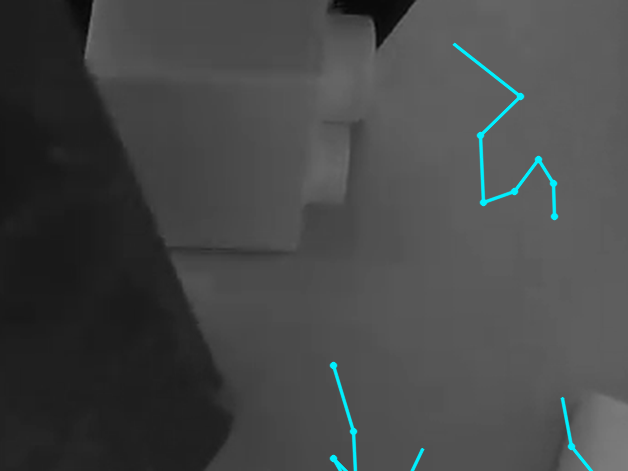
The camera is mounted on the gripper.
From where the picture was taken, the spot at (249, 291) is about 0.08 meters away.
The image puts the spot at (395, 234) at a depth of 0.09 meters.
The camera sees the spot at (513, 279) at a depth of 0.09 meters.
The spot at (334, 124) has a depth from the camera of 0.08 meters.
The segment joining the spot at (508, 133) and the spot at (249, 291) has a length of 0.04 meters.
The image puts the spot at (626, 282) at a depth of 0.09 meters.
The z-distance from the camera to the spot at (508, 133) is 0.09 meters.
